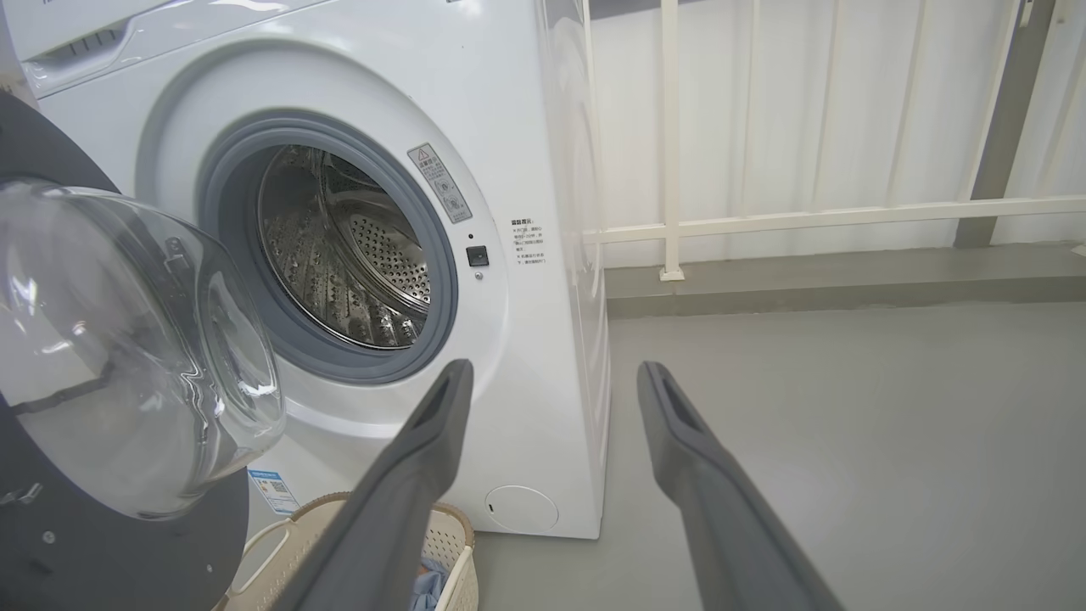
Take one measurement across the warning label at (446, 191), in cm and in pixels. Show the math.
True size ≈ 8.0 cm
Edge pixels: (417, 147), (465, 219)
Size in pixels = √((465 - 417)² + (219 - 147)²) = 87 px
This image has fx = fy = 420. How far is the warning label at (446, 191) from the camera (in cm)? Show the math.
Depth = focal length × true size / size in pixels = 420 × 8.0 / 87 = 38.6 cm
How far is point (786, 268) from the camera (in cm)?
119.9
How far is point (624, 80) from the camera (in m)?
1.033
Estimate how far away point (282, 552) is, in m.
0.532
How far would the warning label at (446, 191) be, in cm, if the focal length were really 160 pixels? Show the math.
Depth = focal length × true size / size in pixels = 160 × 8.0 / 87 = 14.7 cm
